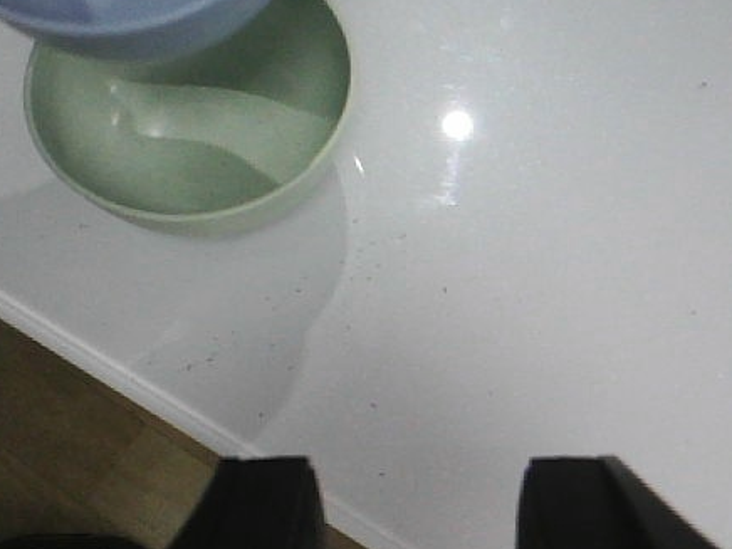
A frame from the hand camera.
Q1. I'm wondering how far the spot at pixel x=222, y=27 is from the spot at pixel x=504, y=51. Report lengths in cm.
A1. approximately 18 cm

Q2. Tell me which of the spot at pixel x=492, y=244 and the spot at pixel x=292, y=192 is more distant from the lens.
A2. the spot at pixel x=492, y=244

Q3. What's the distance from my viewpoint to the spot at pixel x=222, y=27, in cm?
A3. approximately 28 cm

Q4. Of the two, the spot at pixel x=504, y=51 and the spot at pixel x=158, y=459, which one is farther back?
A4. the spot at pixel x=158, y=459

